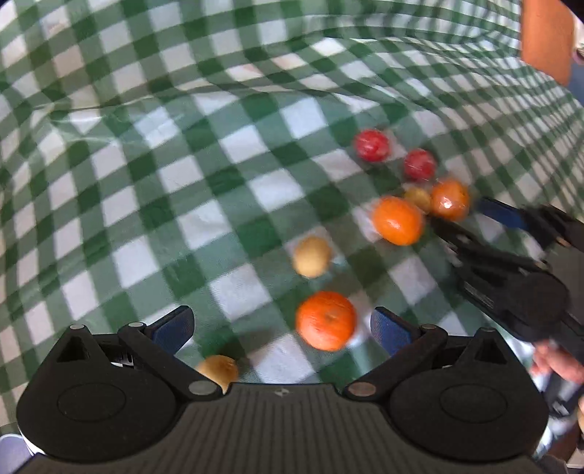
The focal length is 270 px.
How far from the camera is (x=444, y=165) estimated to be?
224 millimetres

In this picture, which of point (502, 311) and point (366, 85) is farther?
point (366, 85)

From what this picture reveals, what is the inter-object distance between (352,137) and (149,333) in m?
0.226

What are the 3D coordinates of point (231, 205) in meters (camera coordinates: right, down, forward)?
(-0.040, -0.028, 0.204)

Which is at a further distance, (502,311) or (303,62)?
(303,62)

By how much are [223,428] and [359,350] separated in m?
0.145

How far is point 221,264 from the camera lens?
0.188 m

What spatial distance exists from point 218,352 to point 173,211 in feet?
0.367

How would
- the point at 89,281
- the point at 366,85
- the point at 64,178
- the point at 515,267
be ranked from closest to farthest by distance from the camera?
the point at 515,267, the point at 89,281, the point at 64,178, the point at 366,85

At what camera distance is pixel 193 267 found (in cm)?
18.6

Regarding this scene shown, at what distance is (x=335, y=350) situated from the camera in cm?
15.8

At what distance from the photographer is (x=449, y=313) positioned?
18.3 centimetres

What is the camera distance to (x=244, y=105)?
0.218 metres

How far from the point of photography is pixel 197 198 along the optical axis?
0.206m

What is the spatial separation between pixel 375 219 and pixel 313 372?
119 millimetres

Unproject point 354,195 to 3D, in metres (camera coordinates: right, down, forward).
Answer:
(0.057, -0.039, 0.215)

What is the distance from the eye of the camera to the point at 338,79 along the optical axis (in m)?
0.268

